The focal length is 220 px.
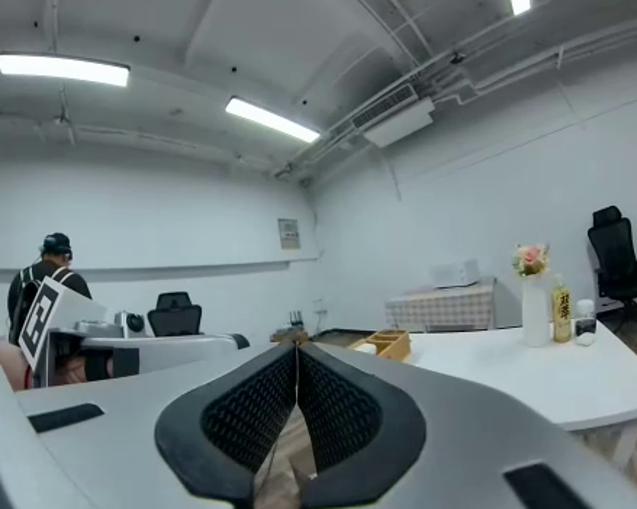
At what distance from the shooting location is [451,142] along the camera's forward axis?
2.48m

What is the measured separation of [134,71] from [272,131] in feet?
6.35

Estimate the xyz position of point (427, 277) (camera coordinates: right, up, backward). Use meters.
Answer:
(1.472, -0.329, -2.850)

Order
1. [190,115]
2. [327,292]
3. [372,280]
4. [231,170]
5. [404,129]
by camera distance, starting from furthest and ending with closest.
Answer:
[327,292] > [372,280] > [231,170] > [404,129] > [190,115]

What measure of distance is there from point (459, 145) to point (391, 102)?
108.7 cm

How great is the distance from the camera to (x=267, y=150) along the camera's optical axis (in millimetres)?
3139

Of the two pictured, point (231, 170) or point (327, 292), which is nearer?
point (231, 170)

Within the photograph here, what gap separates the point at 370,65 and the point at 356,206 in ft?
6.86

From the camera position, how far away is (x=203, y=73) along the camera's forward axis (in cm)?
165.8

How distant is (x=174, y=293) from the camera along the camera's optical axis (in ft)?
5.78

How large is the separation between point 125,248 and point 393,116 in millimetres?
3595

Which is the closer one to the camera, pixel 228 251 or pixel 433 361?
pixel 433 361

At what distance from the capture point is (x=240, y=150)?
109.87 inches

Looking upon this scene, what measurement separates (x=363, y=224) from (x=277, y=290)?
5.730 ft

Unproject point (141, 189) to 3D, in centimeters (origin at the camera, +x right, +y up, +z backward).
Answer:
(-222.5, 78.8, -217.6)

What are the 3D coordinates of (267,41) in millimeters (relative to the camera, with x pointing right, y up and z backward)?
(-466, 2114, -1559)

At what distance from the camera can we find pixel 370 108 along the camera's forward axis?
2285 millimetres

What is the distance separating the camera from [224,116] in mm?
2327

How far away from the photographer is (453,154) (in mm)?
2486

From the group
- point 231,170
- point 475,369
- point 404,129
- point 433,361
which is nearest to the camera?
point 475,369

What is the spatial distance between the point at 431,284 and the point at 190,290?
3.11 metres

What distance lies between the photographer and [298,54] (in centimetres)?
179.2

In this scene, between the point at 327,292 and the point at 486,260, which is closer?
the point at 486,260
